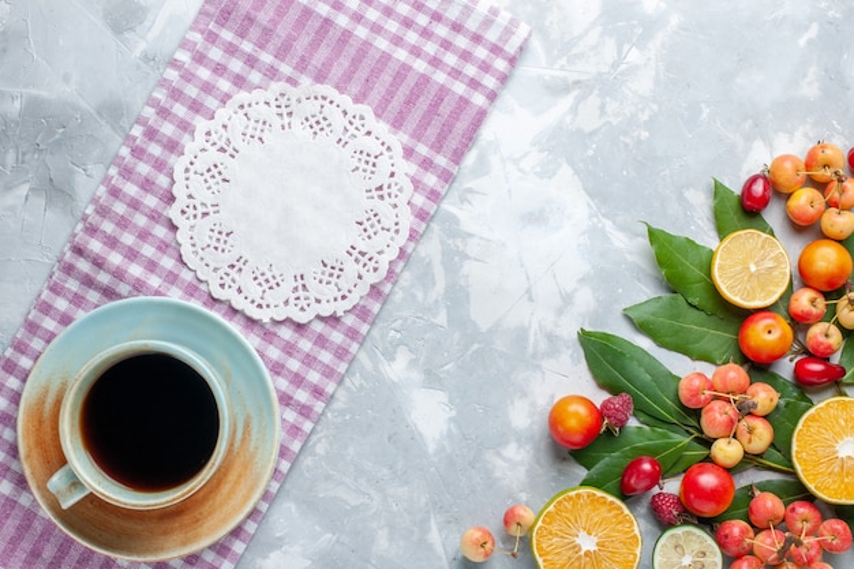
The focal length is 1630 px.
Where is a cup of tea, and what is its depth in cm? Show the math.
Location: (141, 427)
Edge pixels: (53, 494), (214, 370)
Size in pixels = √((214 − 53)² + (494 − 370)²) = 203 px
True size ≈ 11.1 cm
Depth = focal length × true size ÷ size in pixels = 1630 × 11.1 ÷ 203 = 89.1 cm
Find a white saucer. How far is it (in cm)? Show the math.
Location: (228, 478)
Edge pixels: (100, 309), (206, 546)
Size in pixels = √((206 − 100)² + (546 − 309)²) = 260 px
True size ≈ 14.6 cm
Depth = focal length × true size ÷ size in pixels = 1630 × 14.6 ÷ 260 = 91.5 cm
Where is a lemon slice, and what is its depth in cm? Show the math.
Location: (751, 269)
Edge pixels: (722, 240), (779, 296)
Size in pixels = √((779 − 722)² + (296 − 240)²) = 80 px
True size ≈ 4.8 cm
Depth = focal length × true size ÷ size in pixels = 1630 × 4.8 ÷ 80 = 97.8 cm
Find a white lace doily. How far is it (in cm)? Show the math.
Location: (292, 202)
Edge pixels: (186, 259), (399, 145)
Size in pixels = √((399 − 186)² + (259 − 145)²) = 242 px
True size ≈ 14.3 cm
Depth = focal length × true size ÷ size in pixels = 1630 × 14.3 ÷ 242 = 96.3 cm
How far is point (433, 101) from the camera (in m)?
0.98
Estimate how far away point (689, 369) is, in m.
0.99
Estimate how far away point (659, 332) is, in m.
0.99
